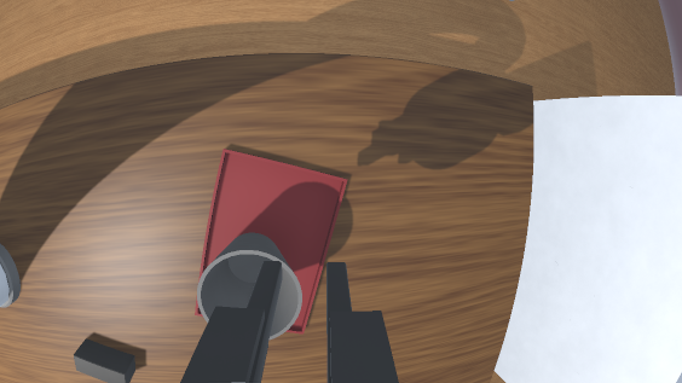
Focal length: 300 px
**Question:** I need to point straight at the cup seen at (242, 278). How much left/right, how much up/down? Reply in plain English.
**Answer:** Go 0.071m to the left and 0.074m down.

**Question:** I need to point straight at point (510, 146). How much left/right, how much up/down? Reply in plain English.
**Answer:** Go 0.249m to the right and 0.055m up.

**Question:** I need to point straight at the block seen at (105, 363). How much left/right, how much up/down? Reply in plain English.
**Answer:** Go 0.242m to the left and 0.163m down.

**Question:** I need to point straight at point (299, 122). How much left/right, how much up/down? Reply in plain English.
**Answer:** Go 0.013m to the left and 0.072m up.

